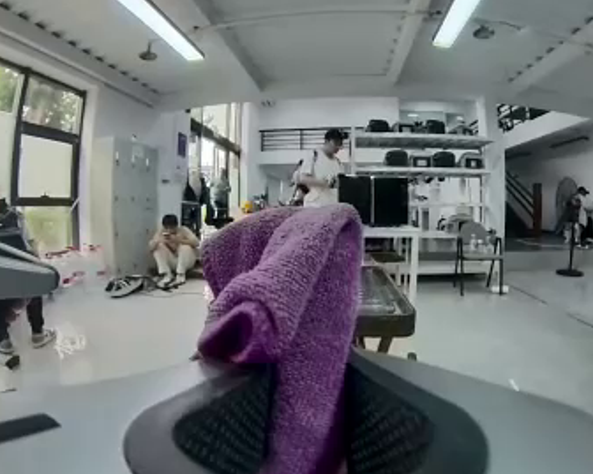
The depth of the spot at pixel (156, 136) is 427 centimetres.
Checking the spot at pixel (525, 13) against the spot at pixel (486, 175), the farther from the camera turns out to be the spot at pixel (486, 175).
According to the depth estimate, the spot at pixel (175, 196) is 429 centimetres from the camera.
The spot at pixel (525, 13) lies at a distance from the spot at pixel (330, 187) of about 274 centimetres.
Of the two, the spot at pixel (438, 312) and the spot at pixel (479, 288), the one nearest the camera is the spot at pixel (438, 312).
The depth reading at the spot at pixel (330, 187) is 266 centimetres.
